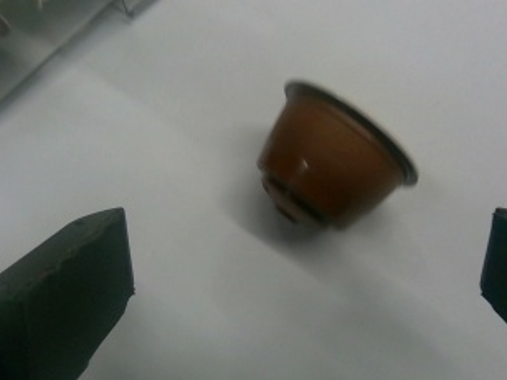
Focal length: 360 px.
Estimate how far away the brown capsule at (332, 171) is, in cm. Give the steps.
True span ≈ 3.9 cm
Edges: (272, 129), (378, 203)
Span in the image = √((378 - 272)² + (203 - 129)²) = 129 px
Distance from the camera = focal length · true span / span in the image = 360 · 3.9 / 129 = 10.9 cm
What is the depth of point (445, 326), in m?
0.127
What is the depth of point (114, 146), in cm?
14.1
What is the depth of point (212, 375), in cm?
11.5
